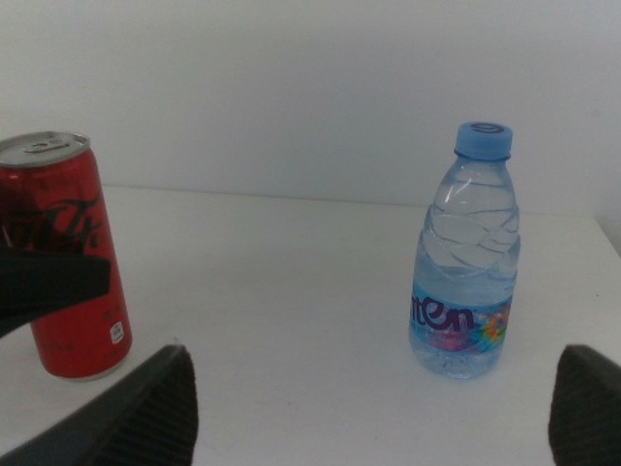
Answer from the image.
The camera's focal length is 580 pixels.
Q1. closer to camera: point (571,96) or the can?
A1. The can.

